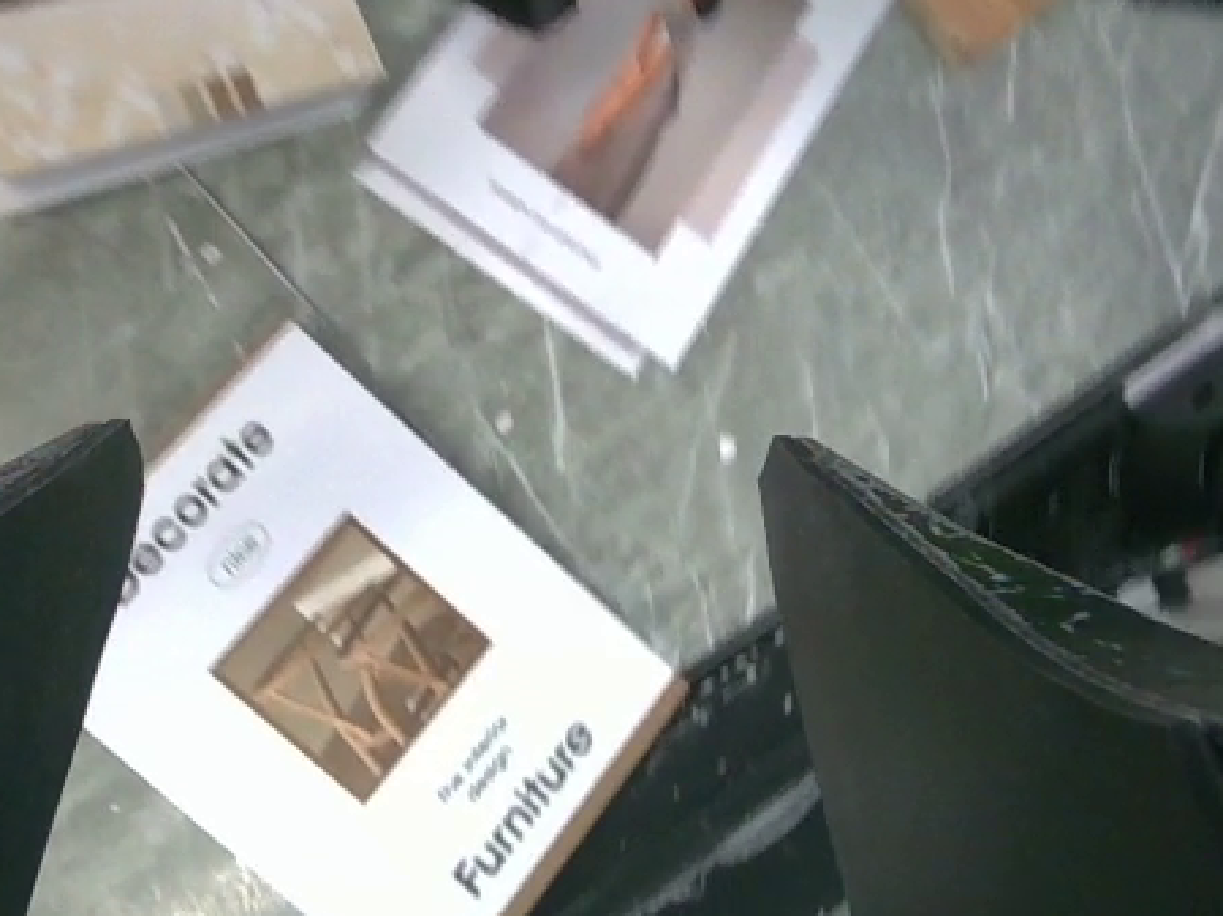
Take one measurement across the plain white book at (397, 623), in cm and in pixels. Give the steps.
Real size: about 15.4 cm
Edge pixels: (210, 832), (499, 511)
Apparent size = sqrt((499 - 210)^2 + (832 - 511)^2) = 432 px
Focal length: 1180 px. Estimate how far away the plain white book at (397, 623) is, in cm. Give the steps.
Distance from the camera = focal length * real size / apparent size = 1180 * 15.4 / 432 = 42.1 cm
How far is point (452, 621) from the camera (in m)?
0.446
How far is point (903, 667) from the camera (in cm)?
9.9
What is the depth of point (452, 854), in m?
0.432
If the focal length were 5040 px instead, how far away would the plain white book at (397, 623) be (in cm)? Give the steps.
Distance from the camera = focal length * real size / apparent size = 5040 * 15.4 / 432 = 179.7 cm
